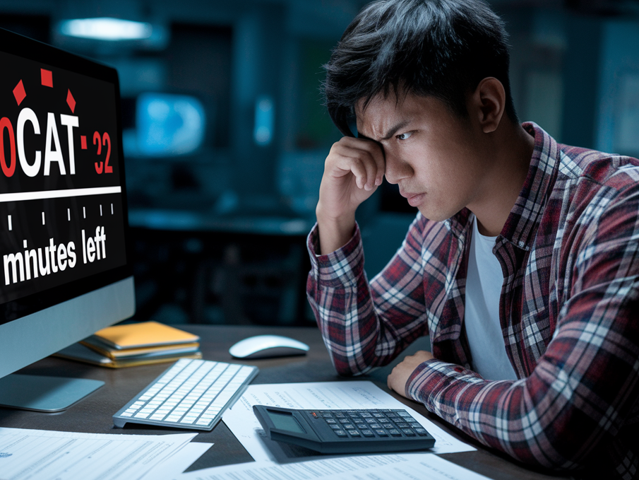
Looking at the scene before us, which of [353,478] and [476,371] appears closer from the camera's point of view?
[353,478]

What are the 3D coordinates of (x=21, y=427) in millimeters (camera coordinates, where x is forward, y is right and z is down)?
(782, -381, 239)

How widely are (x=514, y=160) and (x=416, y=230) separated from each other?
0.92 ft

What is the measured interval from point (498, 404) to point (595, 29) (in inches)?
262

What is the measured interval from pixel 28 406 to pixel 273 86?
6426 millimetres

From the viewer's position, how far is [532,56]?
6.68 metres

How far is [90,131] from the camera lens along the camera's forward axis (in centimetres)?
109

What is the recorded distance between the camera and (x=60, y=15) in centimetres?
625

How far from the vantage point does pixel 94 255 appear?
1077 millimetres

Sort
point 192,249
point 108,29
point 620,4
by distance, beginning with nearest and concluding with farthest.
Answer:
point 192,249 → point 620,4 → point 108,29

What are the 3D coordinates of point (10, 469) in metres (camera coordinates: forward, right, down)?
(0.65, -0.33, 0.24)

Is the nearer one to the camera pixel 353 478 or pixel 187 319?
pixel 353 478

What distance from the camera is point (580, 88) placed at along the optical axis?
6542 millimetres

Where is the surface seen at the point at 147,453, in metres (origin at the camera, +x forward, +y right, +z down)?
(0.72, -0.20, 0.25)

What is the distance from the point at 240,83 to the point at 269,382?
6.41 meters

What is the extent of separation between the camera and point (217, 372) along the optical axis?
3.41 ft

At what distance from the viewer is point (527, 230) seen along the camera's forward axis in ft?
3.27

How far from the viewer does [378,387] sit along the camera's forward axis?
3.39ft

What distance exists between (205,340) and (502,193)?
2.18 ft

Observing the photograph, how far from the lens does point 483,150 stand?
3.41 feet

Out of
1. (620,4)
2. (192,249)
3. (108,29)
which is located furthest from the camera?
(108,29)

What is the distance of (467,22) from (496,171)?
25 centimetres
